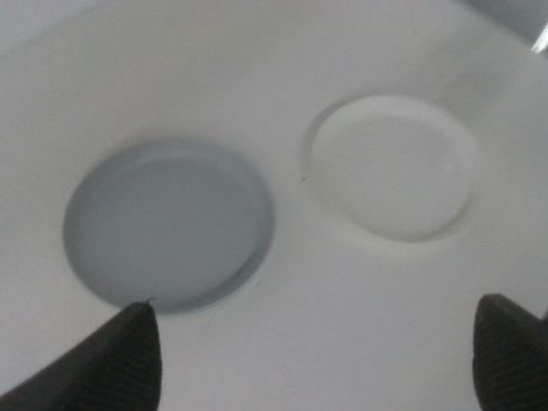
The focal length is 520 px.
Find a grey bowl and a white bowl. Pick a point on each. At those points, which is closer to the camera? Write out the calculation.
Grey bowl: pixel (169, 224), depth: about 49.8 cm
White bowl: pixel (395, 167), depth: about 56.1 cm
Compare the depths: 49.8 < 56.1
Closer to the camera: grey bowl
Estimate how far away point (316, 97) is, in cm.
60.7
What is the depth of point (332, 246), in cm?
50.4
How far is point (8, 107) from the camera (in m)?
0.562
